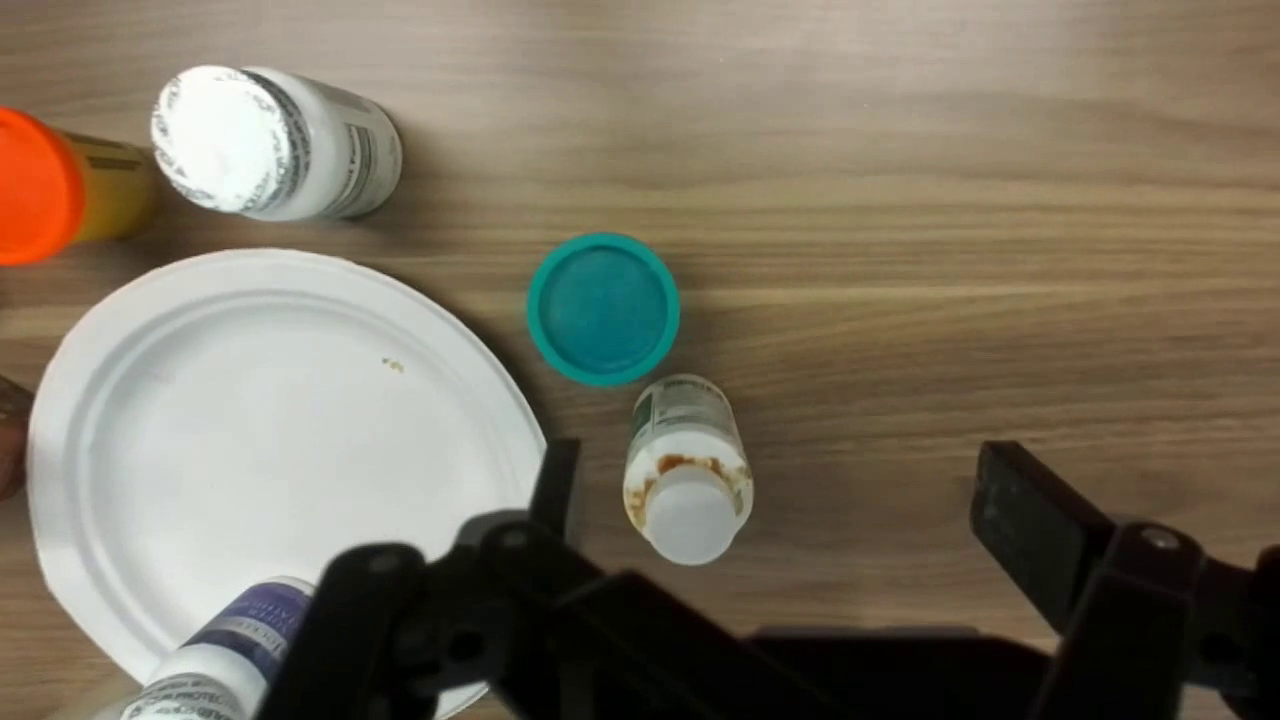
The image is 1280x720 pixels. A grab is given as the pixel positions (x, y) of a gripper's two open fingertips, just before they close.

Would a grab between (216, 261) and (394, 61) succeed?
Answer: Yes

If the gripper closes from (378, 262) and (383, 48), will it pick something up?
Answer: No

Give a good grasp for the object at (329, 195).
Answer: [[282, 37], [282, 251]]

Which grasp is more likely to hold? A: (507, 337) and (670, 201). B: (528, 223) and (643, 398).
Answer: A

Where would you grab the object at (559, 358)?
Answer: [[500, 298], [720, 301]]

